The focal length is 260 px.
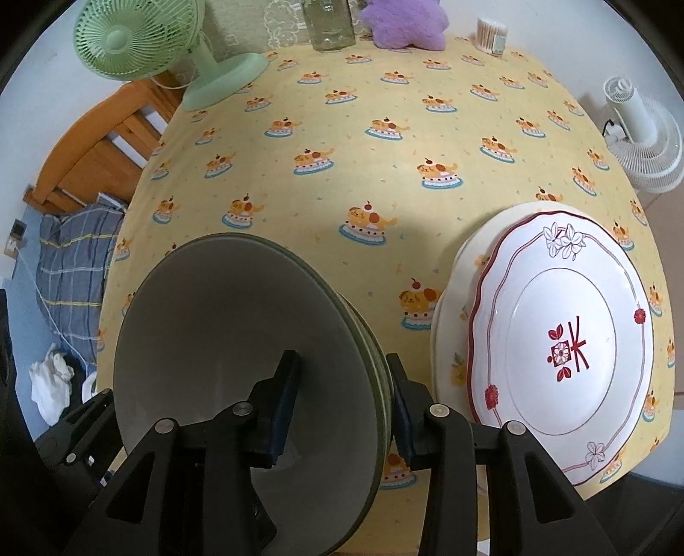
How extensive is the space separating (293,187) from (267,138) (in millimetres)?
90

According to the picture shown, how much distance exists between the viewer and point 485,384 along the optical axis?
0.358ft

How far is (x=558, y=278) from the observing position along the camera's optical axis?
13.4cm

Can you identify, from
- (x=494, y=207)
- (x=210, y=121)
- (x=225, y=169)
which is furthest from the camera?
(x=210, y=121)

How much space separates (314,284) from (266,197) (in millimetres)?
179

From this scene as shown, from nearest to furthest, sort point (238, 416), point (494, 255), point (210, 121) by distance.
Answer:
point (238, 416) < point (494, 255) < point (210, 121)

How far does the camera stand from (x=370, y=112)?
23.3 cm

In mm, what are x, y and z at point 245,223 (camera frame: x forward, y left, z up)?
(217, 84, 62)

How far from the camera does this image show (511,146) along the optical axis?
19.7 centimetres

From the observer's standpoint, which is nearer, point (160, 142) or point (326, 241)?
point (326, 241)

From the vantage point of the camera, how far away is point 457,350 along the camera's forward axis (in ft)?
0.404

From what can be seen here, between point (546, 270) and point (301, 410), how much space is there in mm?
170

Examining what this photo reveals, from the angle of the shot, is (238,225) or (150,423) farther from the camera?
(238,225)

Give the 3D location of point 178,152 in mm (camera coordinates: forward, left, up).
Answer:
(274, 221, 193)

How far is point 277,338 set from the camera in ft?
0.373

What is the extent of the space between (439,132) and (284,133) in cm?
16.2

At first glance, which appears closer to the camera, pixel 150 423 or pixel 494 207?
pixel 150 423

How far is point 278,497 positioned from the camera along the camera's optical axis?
9.3 cm

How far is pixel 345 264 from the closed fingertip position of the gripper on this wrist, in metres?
0.084

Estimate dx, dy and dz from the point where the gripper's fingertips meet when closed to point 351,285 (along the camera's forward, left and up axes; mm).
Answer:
(57, -7, 42)

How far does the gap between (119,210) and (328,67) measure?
819mm

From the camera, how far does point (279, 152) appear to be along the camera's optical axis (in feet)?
0.772

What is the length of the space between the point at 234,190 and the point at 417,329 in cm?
20.9

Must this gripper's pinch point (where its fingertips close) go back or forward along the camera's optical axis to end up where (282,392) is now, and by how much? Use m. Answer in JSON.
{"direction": "back", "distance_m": 0.044}

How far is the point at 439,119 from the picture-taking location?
0.218m

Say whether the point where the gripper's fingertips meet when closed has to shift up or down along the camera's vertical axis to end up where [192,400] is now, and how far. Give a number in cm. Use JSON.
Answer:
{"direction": "down", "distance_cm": 2.0}

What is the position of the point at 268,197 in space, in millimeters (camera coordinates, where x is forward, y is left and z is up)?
(221, 65, 86)
